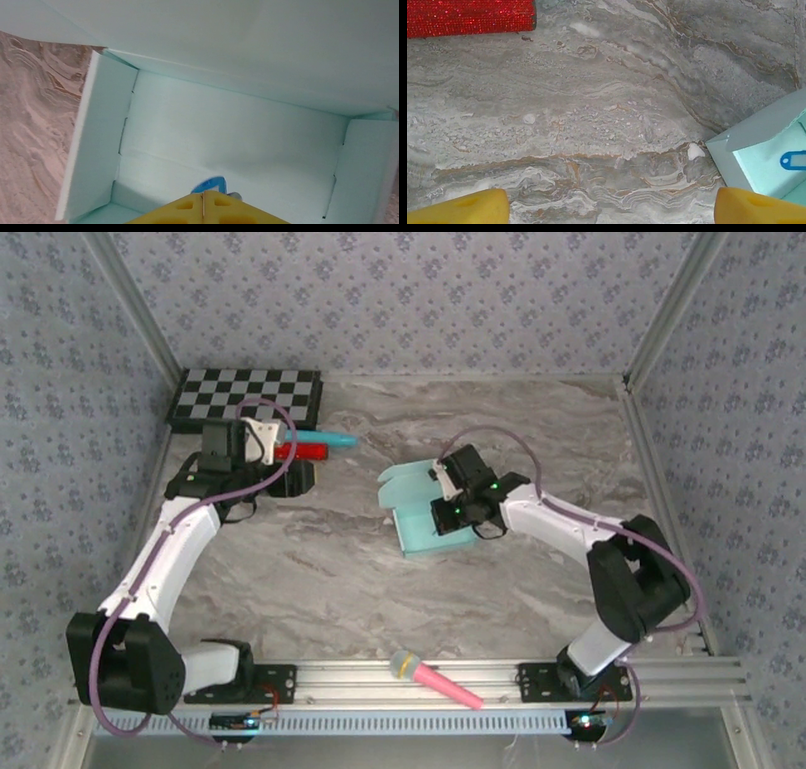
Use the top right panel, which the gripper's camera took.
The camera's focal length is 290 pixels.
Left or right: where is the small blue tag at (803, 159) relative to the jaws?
Pretty sure it's right.
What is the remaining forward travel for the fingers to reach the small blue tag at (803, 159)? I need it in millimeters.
Roughly 207 mm.
